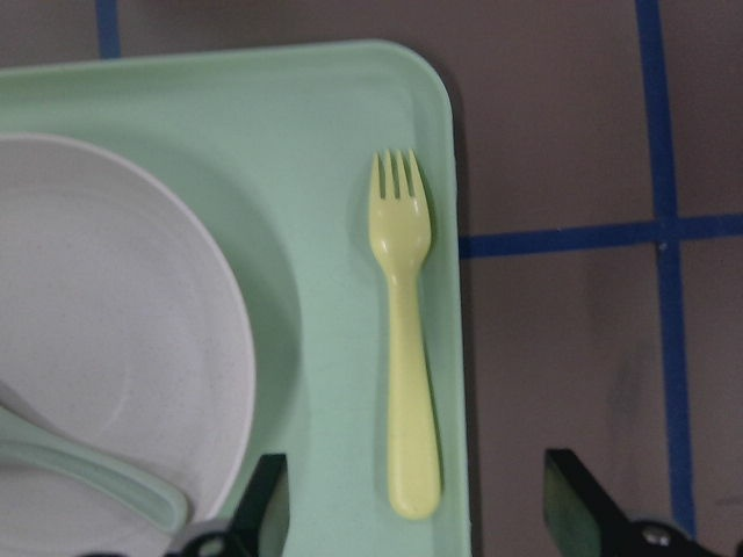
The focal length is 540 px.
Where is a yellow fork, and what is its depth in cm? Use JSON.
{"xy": [398, 208], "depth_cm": 22.9}
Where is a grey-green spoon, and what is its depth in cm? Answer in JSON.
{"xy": [27, 443], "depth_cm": 23.1}
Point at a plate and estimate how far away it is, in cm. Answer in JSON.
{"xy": [128, 356], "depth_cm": 23.4}
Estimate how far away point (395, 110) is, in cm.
23.5
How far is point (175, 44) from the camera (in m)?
0.241
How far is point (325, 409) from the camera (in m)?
0.237
